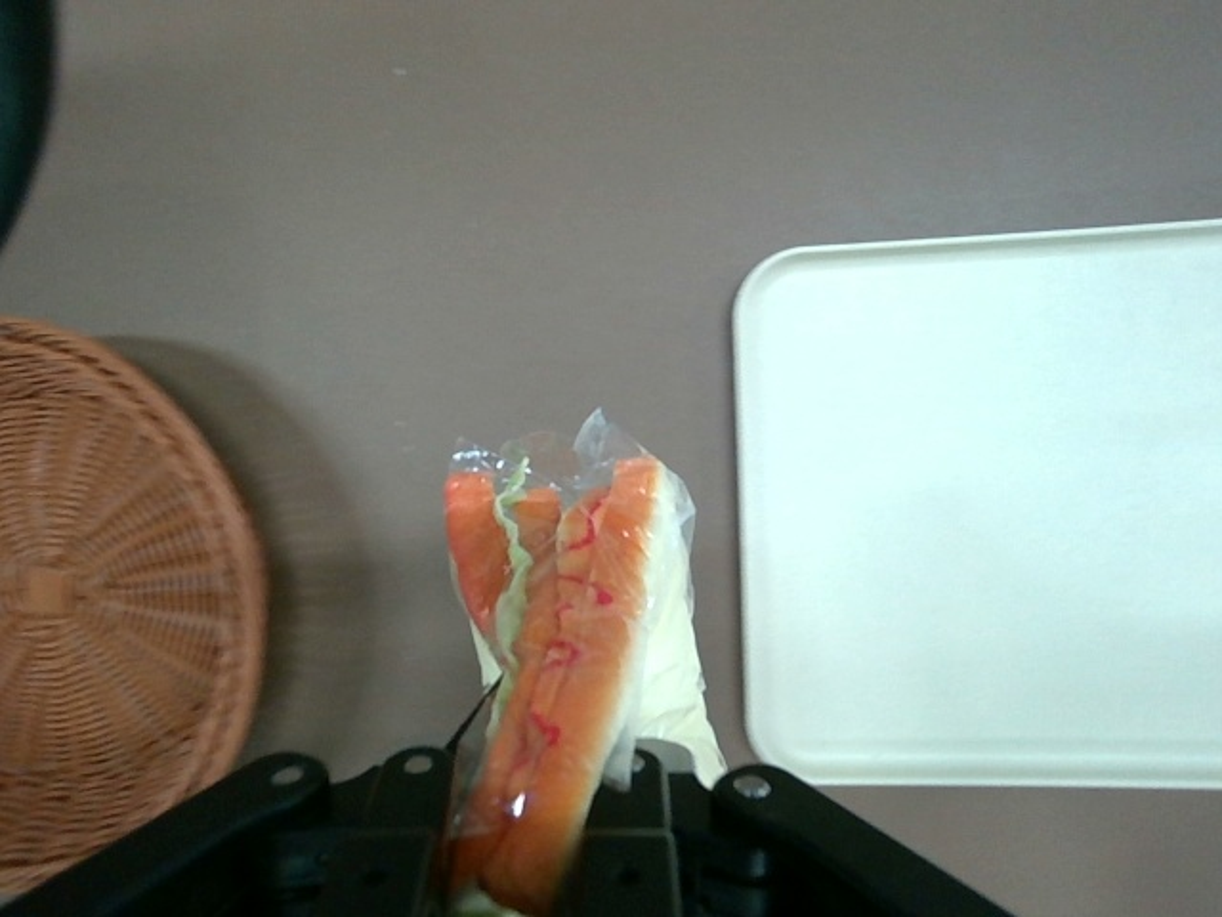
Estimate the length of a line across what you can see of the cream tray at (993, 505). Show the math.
Physical size ≈ 27.1 cm
Opposite edges: (977, 237), (977, 784)
Size in the image = 784 − 237 = 547 px
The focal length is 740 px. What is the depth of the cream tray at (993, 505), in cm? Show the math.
Distance = focal length × physical size ÷ size in the image = 740 × 27.1 ÷ 547 = 36.7 cm
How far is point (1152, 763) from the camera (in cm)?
36.1
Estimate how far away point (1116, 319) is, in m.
0.35
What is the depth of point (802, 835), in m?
0.10
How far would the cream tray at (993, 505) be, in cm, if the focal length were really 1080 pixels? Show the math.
Distance = focal length × physical size ÷ size in the image = 1080 × 27.1 ÷ 547 = 53.5 cm
